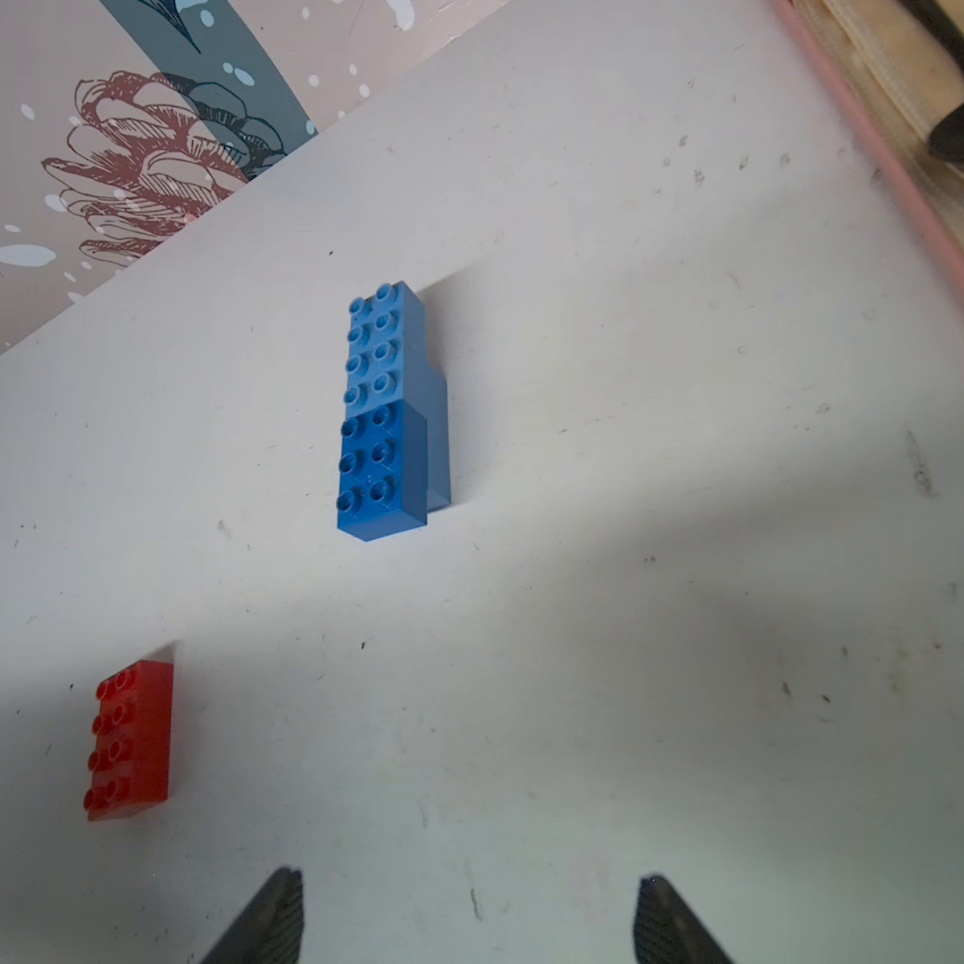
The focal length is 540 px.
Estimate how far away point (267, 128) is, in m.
0.398
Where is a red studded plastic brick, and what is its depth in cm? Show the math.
Location: (132, 725)
Edges: (95, 739), (170, 743)
Size in the image = √((170 − 95)² + (743 − 739)²) = 75 px
Actual size ≈ 3.7 cm
Depth = focal length × actual size / size in the image = 540 × 3.7 / 75 = 26.6 cm
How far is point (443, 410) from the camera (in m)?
0.233
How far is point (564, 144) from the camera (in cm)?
23.9
